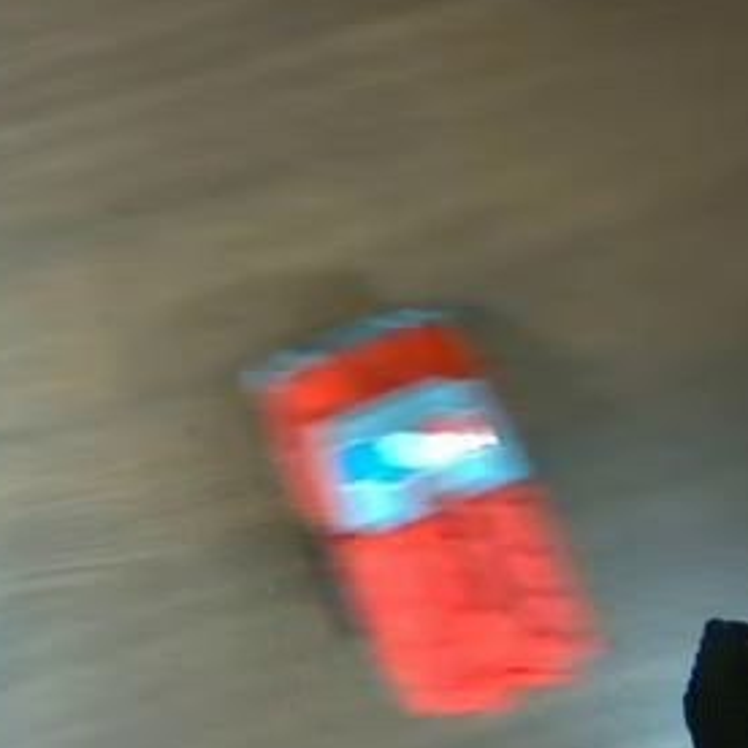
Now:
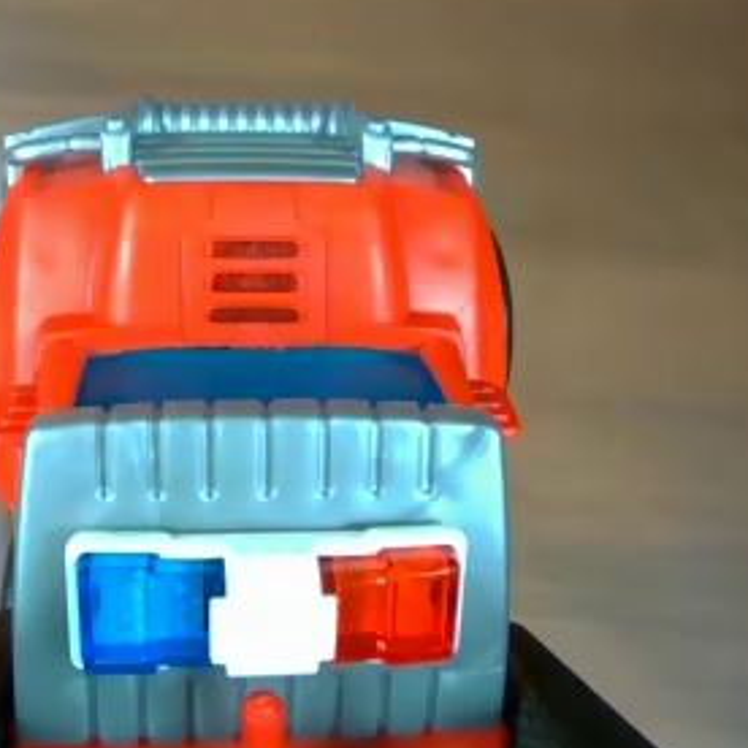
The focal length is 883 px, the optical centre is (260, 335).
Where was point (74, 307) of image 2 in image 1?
moved
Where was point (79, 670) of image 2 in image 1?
moved
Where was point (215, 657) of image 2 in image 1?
moved
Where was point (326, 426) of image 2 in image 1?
moved
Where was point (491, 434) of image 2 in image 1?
moved
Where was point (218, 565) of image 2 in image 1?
moved
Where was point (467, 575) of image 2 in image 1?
moved
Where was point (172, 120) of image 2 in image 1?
moved
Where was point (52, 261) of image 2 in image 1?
moved
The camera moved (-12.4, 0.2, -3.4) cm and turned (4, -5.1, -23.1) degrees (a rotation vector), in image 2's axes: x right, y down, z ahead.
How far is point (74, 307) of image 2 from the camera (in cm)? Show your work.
Same point in image 1: it moved, so can't triangulate
Depth ≈ 8.7 cm
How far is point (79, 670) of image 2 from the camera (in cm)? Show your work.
Same point in image 1: it moved, so can't triangulate
Depth ≈ 7.2 cm
